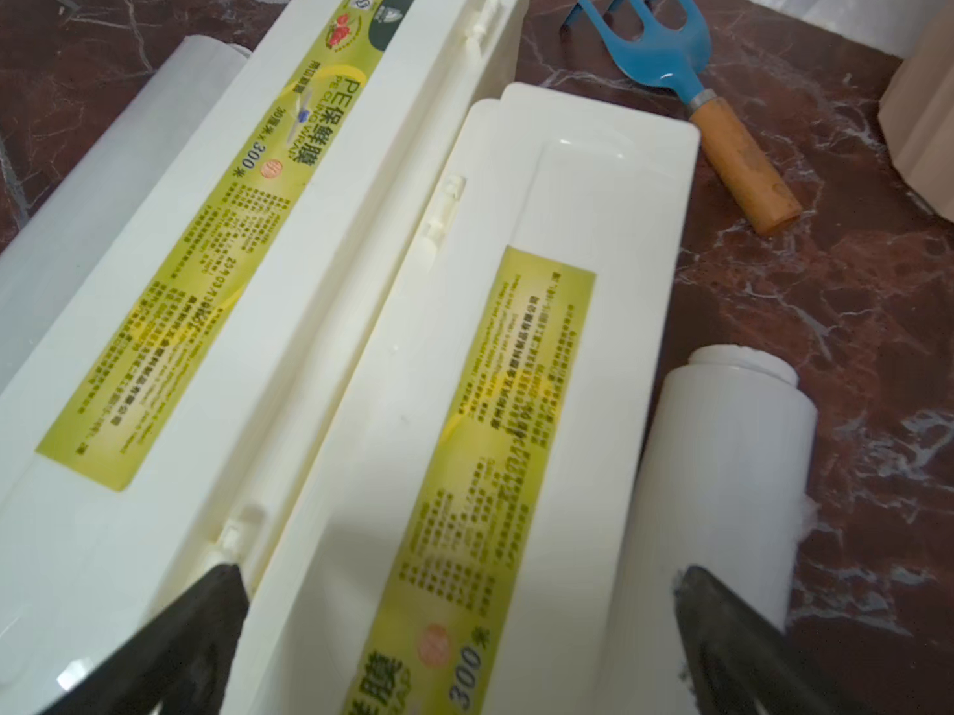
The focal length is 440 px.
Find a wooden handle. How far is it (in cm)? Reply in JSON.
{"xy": [764, 198], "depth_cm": 23.2}
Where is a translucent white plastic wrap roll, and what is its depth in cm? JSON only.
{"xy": [717, 508], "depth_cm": 15.3}
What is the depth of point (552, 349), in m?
0.129
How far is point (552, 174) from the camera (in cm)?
15.2
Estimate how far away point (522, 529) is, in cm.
11.2
